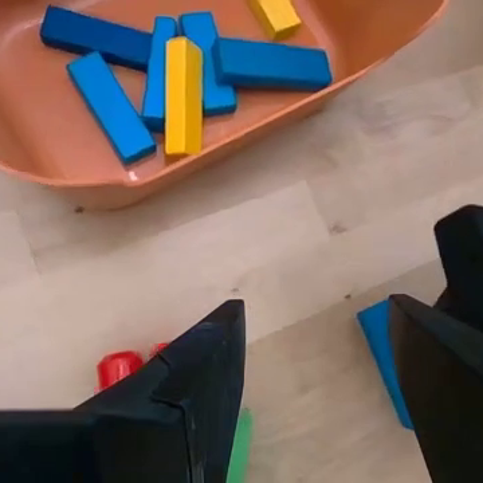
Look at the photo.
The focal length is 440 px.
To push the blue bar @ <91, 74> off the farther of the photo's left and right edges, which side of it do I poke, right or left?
left
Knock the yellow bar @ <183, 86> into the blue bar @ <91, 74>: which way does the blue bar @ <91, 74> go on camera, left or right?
left
